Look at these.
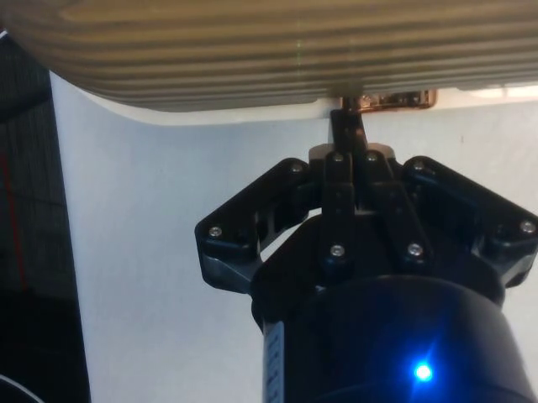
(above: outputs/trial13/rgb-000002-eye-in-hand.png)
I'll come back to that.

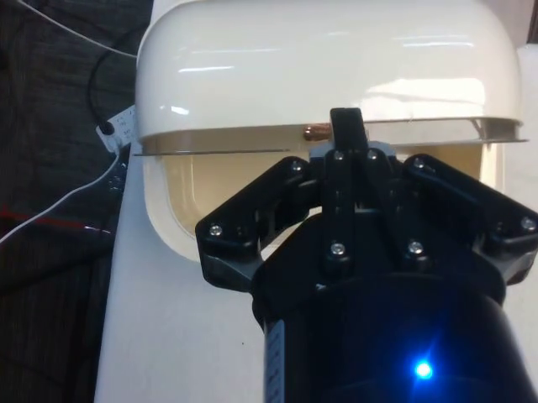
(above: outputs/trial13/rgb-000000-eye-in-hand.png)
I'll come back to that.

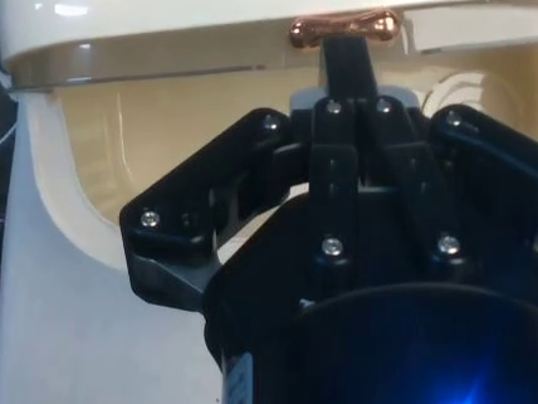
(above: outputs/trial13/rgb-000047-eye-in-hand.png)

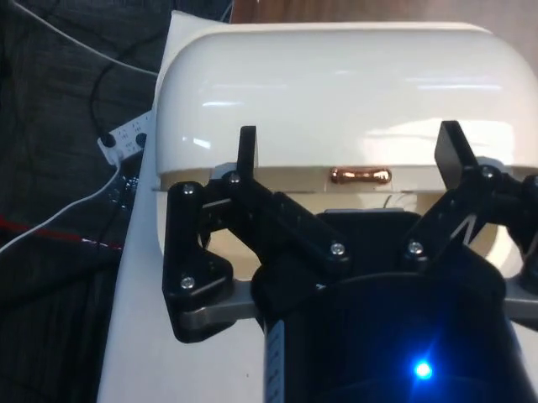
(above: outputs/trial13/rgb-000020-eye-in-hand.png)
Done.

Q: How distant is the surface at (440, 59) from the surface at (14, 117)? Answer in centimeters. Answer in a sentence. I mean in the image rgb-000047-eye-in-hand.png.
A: Between the surface at (14, 117) and the surface at (440, 59), the distance is 103 centimetres.
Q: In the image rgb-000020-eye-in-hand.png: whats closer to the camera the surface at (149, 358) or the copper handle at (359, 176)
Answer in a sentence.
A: Out of the surface at (149, 358) and the copper handle at (359, 176), closest to the camera is the copper handle at (359, 176).
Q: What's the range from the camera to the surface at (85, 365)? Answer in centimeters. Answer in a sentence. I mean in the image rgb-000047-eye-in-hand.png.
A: From the lens, the surface at (85, 365) is about 60 centimetres away.
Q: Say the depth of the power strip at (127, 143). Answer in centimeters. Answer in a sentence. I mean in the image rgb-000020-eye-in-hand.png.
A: From where the picture was taken, the power strip at (127, 143) is about 141 centimetres away.
